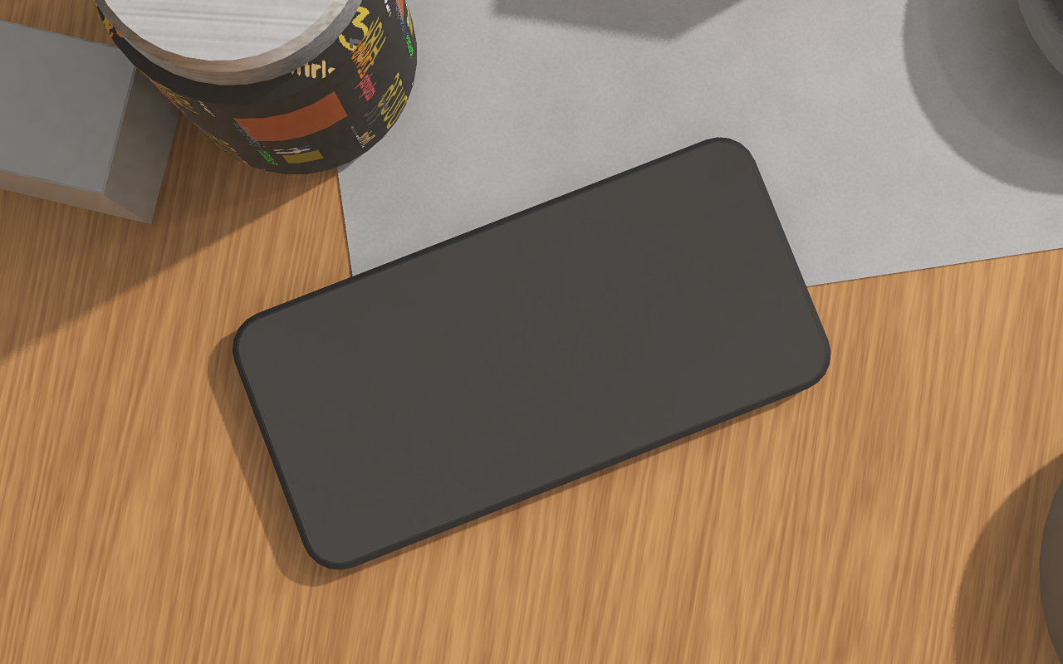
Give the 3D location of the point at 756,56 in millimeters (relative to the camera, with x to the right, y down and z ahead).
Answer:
(63, -77, 429)

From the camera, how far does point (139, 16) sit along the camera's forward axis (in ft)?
1.045

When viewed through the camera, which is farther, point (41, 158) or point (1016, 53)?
point (1016, 53)

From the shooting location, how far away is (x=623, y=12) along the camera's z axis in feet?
1.412

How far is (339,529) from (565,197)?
0.357 feet

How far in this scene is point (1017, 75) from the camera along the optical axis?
0.429 metres

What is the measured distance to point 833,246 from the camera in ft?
1.394

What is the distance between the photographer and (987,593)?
418 mm

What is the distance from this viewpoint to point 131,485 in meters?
0.420

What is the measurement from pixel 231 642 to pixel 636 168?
0.170 metres

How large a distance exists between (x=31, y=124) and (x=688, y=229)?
17.2 centimetres

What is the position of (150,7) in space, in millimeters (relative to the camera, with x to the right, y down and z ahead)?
(-79, -68, 319)

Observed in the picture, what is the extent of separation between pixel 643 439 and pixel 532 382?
0.110 ft

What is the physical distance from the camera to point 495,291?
1.364ft

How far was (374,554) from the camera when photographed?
41.1cm

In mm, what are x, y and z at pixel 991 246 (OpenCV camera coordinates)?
(128, -24, 425)

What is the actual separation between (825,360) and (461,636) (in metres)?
0.124

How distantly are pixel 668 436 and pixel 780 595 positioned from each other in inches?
2.12

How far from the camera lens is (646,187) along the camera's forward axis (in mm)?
418

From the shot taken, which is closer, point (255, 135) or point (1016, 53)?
point (255, 135)
